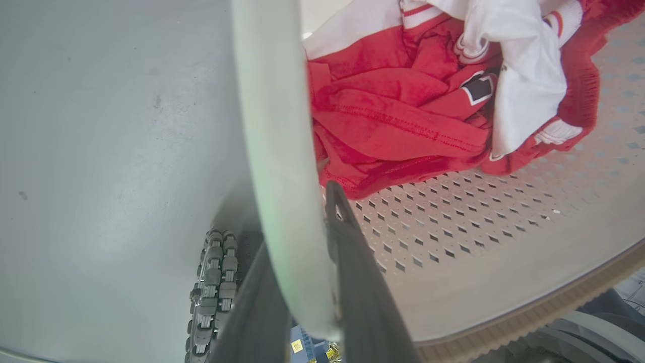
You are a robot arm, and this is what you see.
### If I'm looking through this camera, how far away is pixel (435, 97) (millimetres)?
Maybe 208 millimetres.

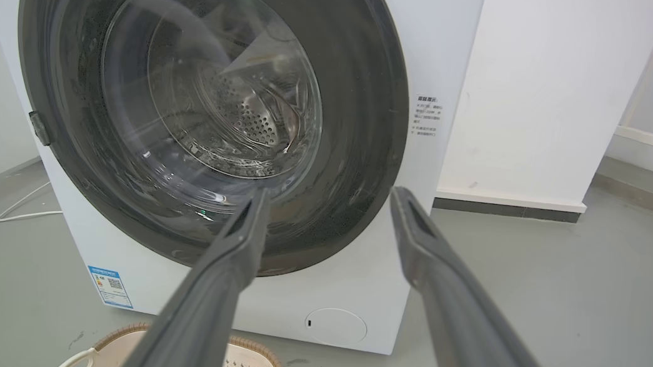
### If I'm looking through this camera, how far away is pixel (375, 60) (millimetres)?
Maybe 304 millimetres.

